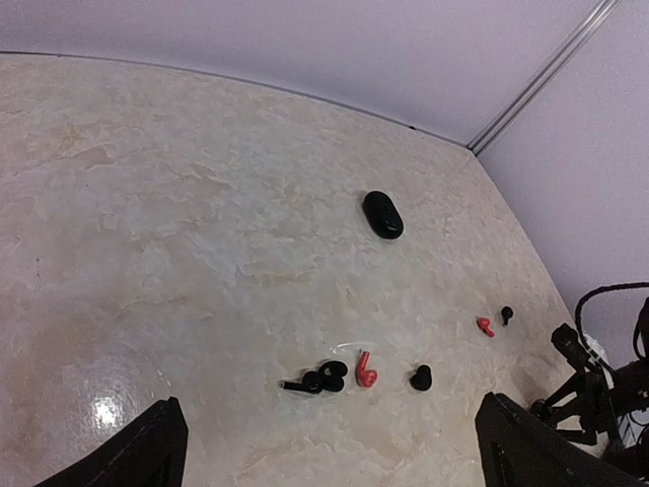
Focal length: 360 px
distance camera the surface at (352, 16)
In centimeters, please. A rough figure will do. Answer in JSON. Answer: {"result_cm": 48}
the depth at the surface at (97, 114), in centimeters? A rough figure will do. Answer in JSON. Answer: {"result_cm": 31}
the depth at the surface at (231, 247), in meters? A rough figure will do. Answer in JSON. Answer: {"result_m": 0.31}
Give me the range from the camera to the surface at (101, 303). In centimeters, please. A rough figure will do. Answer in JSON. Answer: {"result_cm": 22}
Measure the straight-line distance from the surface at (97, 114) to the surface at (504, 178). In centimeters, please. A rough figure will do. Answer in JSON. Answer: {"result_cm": 85}
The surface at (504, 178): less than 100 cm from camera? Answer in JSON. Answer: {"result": true}
